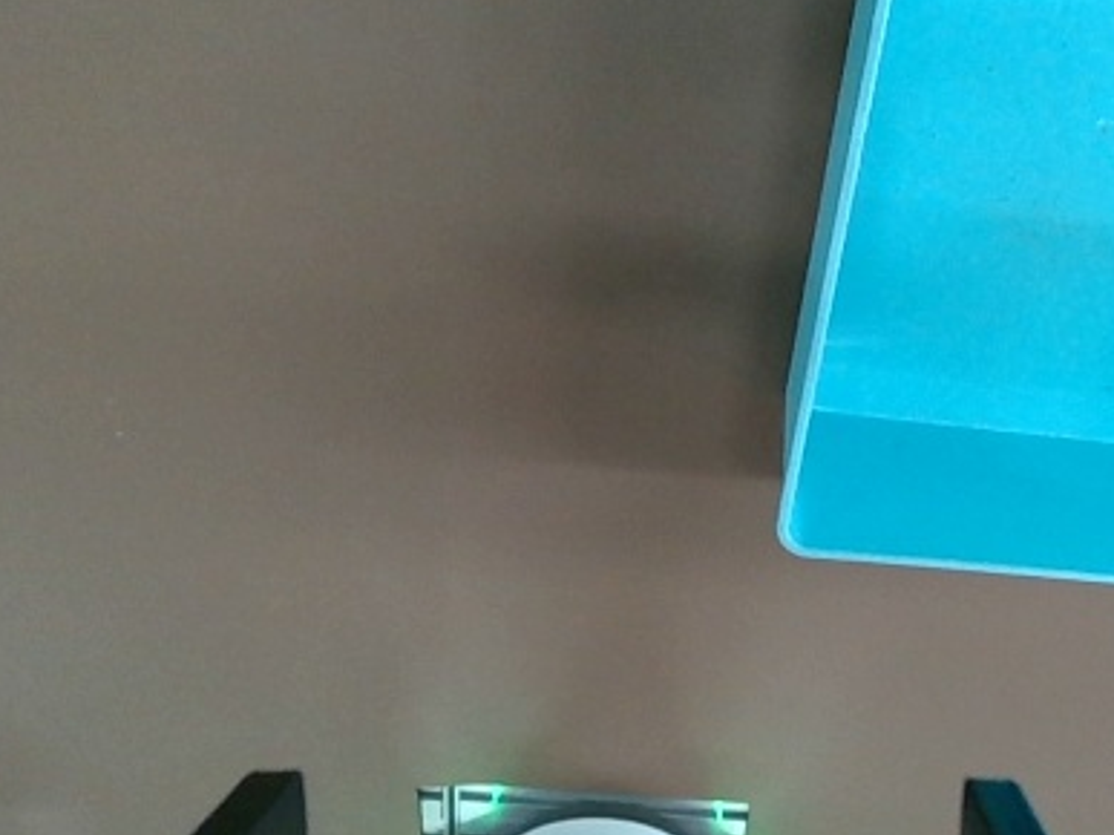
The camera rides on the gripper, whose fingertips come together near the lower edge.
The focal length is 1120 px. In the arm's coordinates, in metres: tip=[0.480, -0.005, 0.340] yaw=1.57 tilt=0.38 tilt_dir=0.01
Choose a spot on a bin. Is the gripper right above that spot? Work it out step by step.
Bin: at (1057, 539)
Spot straight below the gripper: (674, 155)
Offset right in the image ≈ 0.158 m
Offset up in the image ≈ -0.146 m
Image right, in the arm's axes = (cos(yaw), sin(yaw)) = (cos(1.57), sin(1.57)) = (0.001, 1.000)
Image up, in the arm's axes = (-sin(yaw), cos(yaw)) = (-1.000, 0.001)
Move = offset right × image right + offset up × image up = 0.158 × (0.001, 1.000) + (-0.146) × (-1.000, 0.001) = (0.146, 0.158) m
New position = tip + move = (0.480, -0.005) + (0.146, 0.158) = (0.626, 0.153) m
Length of the move = √(0.146² + 0.158²) = 0.215 m
Lined up (within 0.02 m)? 0.215 ≥ 0.02, so no
